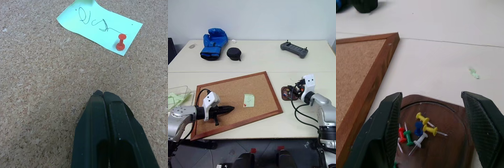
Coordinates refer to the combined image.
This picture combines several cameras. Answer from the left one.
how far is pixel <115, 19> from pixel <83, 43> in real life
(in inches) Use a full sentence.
distance from pixel <83, 43> to pixel <115, 19> is roughly 2 inches
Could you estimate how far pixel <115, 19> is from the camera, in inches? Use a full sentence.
The range from the camera to pixel <115, 19> is 6 inches.
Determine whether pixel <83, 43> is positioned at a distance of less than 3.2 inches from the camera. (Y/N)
N
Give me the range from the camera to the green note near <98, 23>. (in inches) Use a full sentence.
Relative to the camera, the green note near <98, 23> sits at a depth of 6 inches.
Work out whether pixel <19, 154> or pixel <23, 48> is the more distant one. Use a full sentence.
Seen from the camera, of pixel <19, 154> and pixel <23, 48> the further one is pixel <23, 48>.
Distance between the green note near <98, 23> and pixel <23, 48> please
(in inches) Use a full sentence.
The direct distance between the green note near <98, 23> and pixel <23, 48> works out to 3 inches.
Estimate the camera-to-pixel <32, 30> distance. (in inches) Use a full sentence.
The z-distance from the camera to pixel <32, 30> is 5 inches.
